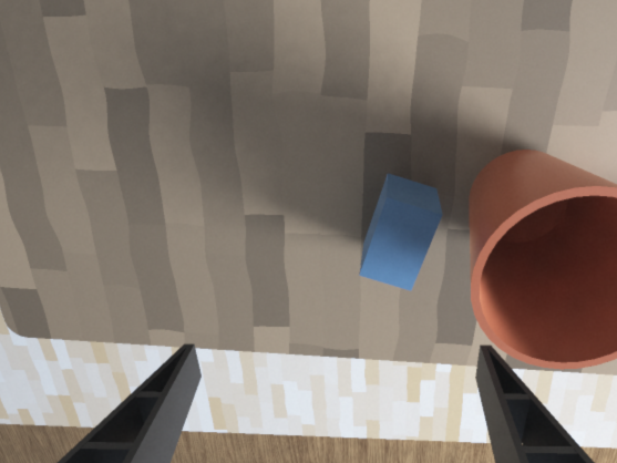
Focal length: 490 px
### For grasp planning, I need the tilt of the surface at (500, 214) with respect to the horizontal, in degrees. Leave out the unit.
83

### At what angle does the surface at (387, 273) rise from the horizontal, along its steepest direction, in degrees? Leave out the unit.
0

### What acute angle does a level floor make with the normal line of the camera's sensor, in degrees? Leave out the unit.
64

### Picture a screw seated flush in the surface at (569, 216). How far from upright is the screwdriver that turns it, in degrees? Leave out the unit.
82

